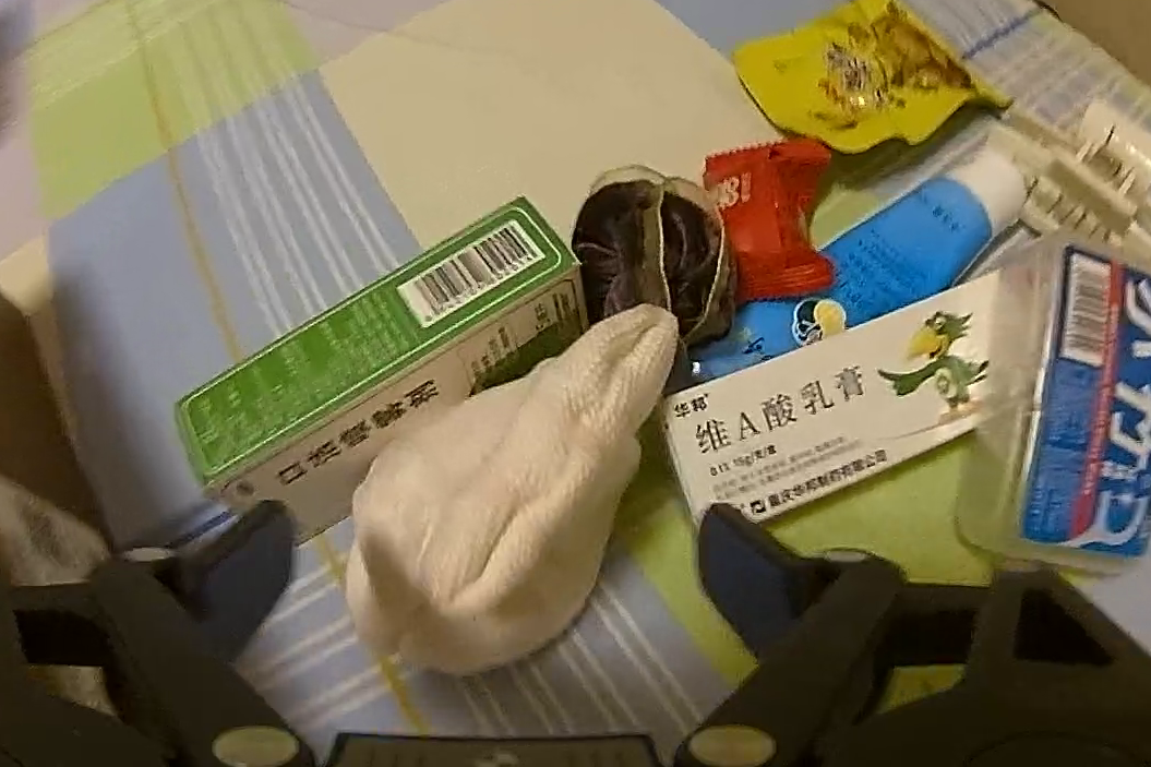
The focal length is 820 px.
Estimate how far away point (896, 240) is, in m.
0.232
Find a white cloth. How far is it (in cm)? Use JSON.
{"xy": [483, 519], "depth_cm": 15.6}
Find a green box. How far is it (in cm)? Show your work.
Position in the image: (296, 420)
Opposite edges: (210, 489), (578, 267)
Size in the image = √((578 − 210)² + (489 − 267)²) = 430 px
Real size ≈ 10.8 cm
Depth = focal length × real size ÷ size in the image = 820 × 10.8 ÷ 430 = 20.6 cm
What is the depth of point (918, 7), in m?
0.305
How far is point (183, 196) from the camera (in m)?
0.314
